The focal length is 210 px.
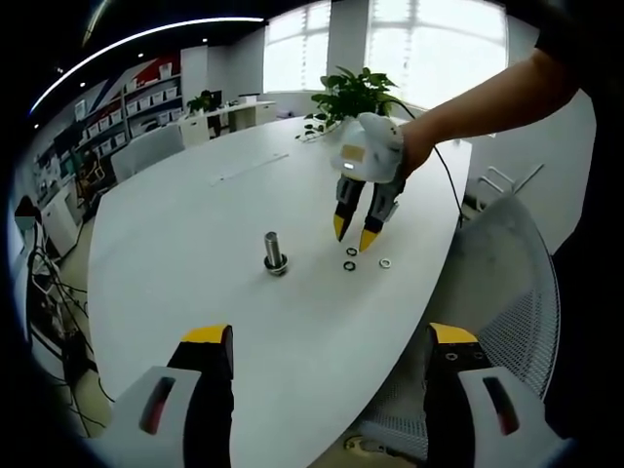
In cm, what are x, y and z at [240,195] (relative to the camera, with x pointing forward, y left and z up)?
(46.2, 20.3, 10.3)

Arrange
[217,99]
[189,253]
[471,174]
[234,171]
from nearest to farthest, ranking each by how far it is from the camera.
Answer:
[189,253], [234,171], [471,174], [217,99]

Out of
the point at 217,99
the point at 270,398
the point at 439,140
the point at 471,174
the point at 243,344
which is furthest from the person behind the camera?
the point at 217,99

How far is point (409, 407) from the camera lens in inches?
6.20

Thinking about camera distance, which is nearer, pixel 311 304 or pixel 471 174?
pixel 311 304

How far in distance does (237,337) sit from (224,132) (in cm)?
345.9

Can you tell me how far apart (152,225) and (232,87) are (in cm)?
498.5

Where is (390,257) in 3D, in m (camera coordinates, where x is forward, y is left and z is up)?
(0.330, -0.110, -0.032)

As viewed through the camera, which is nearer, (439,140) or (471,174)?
(439,140)

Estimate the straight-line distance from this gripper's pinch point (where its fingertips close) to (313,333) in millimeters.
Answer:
130

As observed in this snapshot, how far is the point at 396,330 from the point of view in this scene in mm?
236

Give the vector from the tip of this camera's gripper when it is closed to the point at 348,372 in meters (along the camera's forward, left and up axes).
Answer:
(0.080, -0.024, -0.093)

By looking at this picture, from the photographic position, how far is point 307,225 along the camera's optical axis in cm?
38.4

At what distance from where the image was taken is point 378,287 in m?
0.287

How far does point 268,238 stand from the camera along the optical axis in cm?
25.8

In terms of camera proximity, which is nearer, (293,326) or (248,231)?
(293,326)

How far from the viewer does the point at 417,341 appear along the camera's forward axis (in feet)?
0.736

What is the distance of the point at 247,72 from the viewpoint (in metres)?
3.103

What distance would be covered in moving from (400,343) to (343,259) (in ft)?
0.510

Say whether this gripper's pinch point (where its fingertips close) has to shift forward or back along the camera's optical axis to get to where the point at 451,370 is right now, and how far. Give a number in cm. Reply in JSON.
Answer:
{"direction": "back", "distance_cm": 5.4}

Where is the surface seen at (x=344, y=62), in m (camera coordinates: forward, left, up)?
(2.136, -0.287, 2.490)

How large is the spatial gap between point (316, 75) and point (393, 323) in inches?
140.63

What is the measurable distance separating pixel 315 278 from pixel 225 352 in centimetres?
21.7

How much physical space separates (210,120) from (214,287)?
3227mm

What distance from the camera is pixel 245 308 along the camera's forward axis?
0.250 meters

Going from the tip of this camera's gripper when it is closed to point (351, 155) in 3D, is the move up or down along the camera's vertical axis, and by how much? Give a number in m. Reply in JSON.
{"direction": "up", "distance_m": 0.143}

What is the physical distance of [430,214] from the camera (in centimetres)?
43.9
